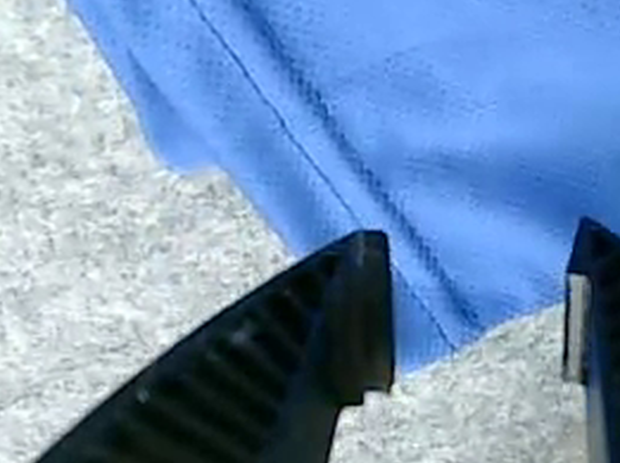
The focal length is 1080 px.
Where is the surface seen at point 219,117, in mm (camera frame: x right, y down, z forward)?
(-15, -19, 185)

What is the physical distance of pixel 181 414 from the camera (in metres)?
0.103

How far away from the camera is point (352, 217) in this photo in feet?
0.649

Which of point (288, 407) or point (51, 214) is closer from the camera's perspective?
point (288, 407)

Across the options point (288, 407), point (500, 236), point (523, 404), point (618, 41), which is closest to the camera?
point (288, 407)

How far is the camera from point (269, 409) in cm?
10.4

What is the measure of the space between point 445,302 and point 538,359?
0.026m

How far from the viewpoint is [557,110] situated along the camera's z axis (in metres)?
0.179

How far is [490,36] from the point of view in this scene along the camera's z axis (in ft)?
0.558

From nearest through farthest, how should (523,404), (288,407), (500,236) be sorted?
(288,407) → (500,236) → (523,404)

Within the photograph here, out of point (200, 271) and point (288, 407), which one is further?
point (200, 271)

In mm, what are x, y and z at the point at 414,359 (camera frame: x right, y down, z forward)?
(21, 26, 220)

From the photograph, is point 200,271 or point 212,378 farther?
point 200,271

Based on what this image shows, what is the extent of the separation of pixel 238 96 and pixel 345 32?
2.2 centimetres

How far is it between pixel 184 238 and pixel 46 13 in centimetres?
5.0

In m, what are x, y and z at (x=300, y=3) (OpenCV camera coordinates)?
(-0.002, -0.036, 0.169)

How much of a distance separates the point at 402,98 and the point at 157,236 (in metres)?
0.055

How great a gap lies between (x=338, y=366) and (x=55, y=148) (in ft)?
0.295

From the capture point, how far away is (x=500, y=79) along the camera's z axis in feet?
0.577

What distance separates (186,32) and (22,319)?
76 millimetres

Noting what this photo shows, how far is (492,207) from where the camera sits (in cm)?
19.4

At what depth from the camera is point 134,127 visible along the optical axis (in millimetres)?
188

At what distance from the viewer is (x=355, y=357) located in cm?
12.5
